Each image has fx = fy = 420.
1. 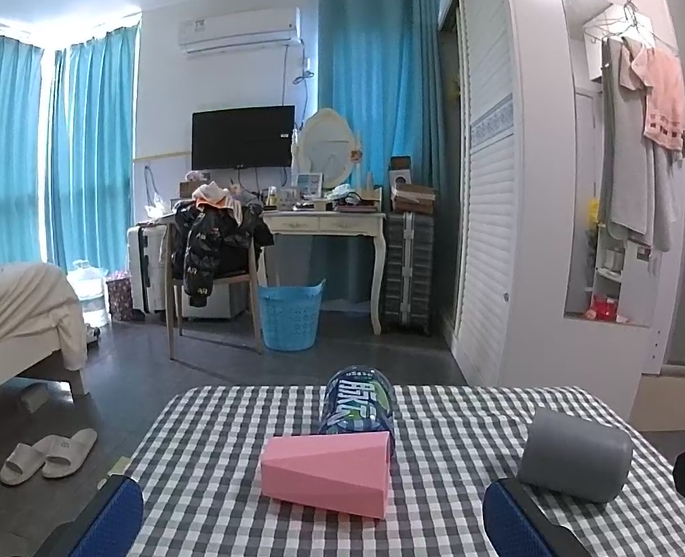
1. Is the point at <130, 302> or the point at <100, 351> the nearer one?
point at <100, 351>
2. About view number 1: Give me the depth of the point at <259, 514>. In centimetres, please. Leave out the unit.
28
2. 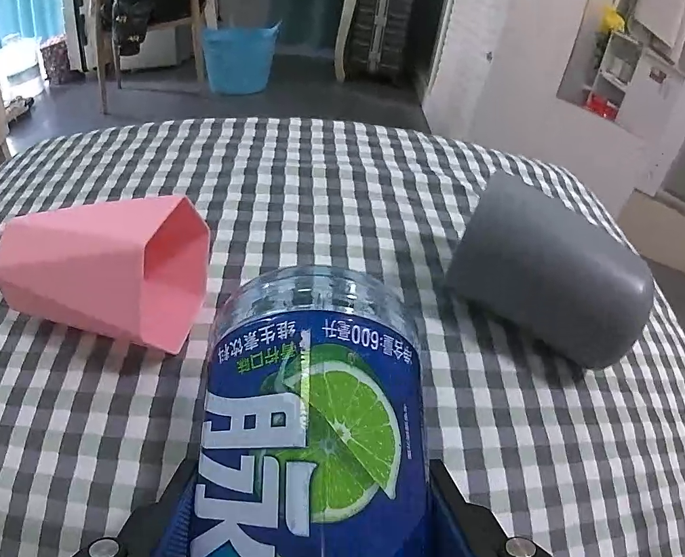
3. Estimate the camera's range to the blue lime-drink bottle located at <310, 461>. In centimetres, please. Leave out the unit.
8
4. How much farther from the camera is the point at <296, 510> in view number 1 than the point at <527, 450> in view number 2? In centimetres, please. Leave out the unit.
13
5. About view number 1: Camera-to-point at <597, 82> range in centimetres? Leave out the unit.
113
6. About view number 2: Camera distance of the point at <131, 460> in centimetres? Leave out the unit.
14
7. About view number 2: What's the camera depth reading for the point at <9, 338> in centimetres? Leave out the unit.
17
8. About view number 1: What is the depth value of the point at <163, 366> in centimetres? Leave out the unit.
188
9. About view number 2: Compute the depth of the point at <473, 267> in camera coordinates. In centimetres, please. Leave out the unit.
19
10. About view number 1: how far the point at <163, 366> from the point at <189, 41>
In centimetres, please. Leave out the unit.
236
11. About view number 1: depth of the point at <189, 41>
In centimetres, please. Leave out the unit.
261
